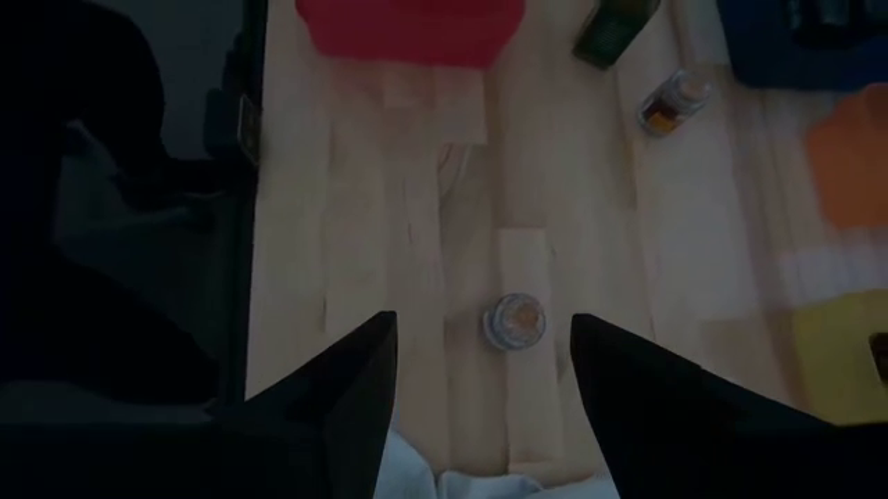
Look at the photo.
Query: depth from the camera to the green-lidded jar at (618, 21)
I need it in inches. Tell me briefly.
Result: The green-lidded jar at (618, 21) sits 15.3 in from the camera.
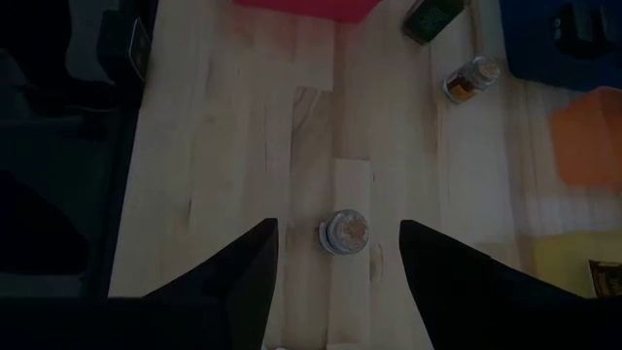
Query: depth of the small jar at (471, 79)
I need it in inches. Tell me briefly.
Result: The small jar at (471, 79) sits 14.7 in from the camera.
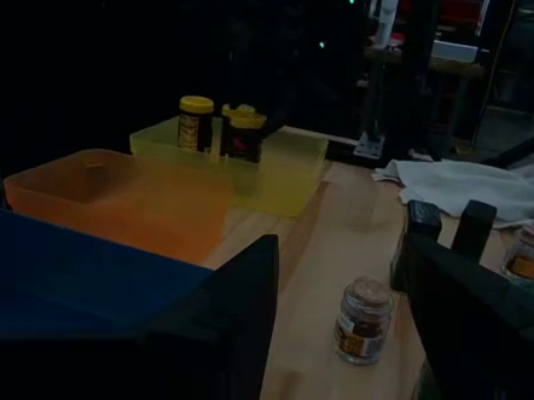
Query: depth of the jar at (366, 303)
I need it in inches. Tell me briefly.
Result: The jar at (366, 303) sits 11.9 in from the camera.
